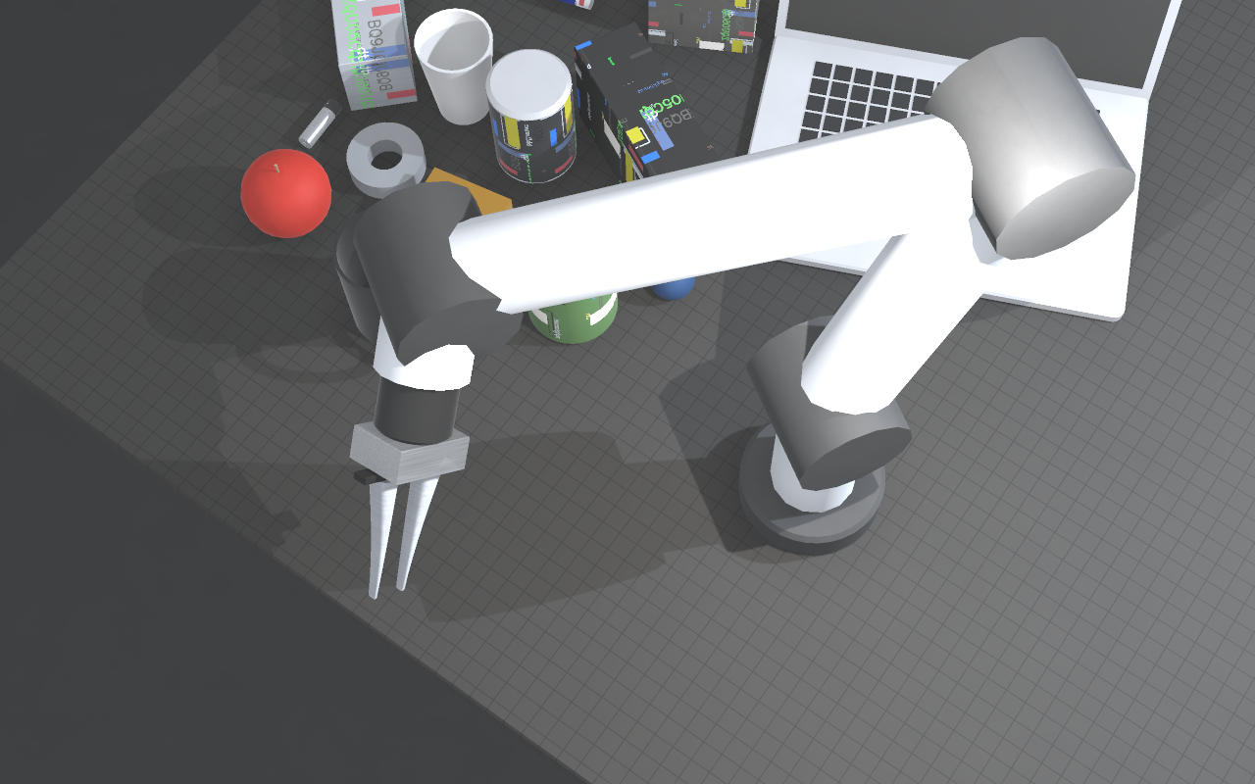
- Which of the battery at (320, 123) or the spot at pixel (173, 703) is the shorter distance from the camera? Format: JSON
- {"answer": "battery at (320, 123)"}
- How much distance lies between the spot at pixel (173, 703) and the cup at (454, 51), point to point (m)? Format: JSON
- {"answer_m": 1.10}
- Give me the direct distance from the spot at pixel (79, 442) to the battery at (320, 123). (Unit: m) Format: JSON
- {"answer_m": 1.03}
